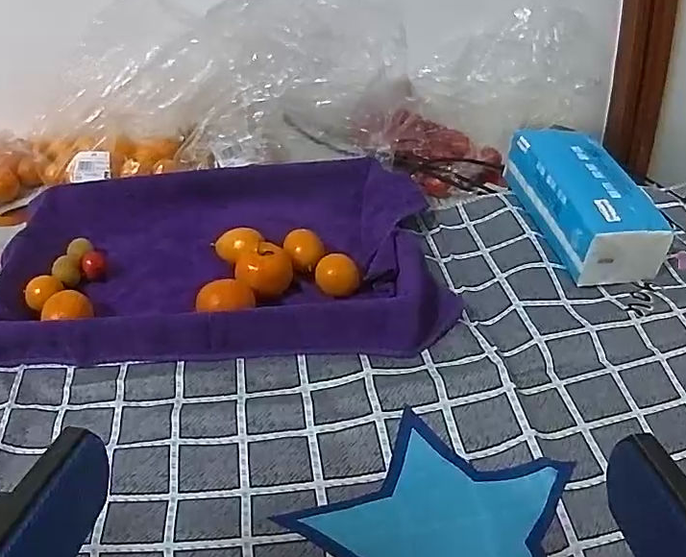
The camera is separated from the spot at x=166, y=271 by 479 millimeters.
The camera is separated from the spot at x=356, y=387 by 378 millimeters.
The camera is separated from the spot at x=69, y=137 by 588 millimeters.
